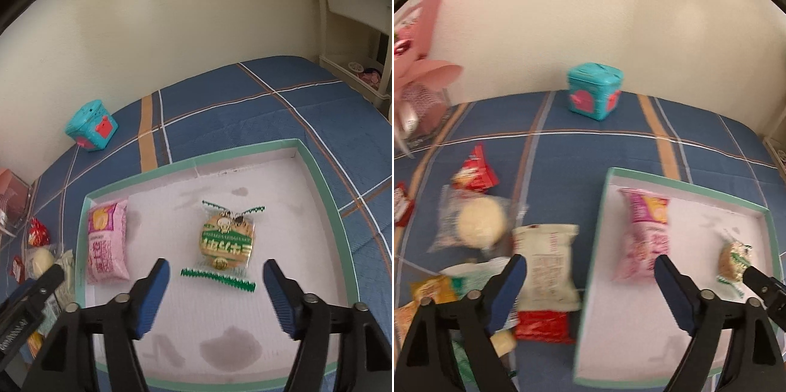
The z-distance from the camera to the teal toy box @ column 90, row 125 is 290 millimeters.
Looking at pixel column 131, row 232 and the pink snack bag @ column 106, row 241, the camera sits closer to the pink snack bag @ column 106, row 241.
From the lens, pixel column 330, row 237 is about 139 millimeters away.
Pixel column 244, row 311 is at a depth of 140 millimeters.
